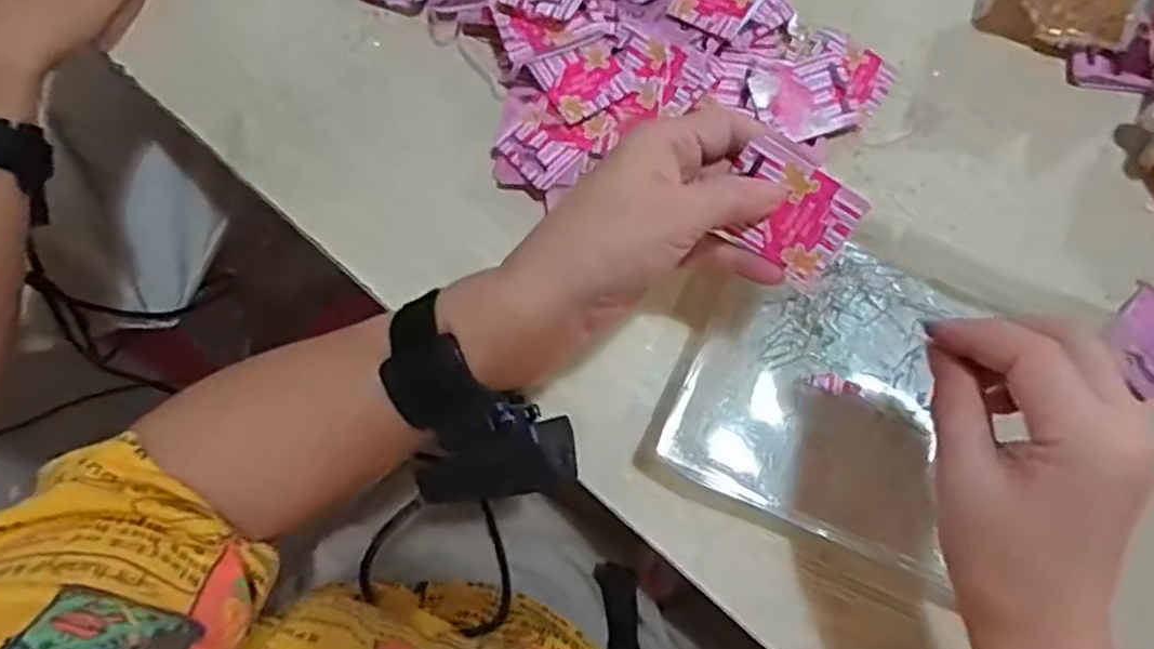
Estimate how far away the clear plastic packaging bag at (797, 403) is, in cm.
42.0
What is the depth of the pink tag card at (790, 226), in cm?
33.2
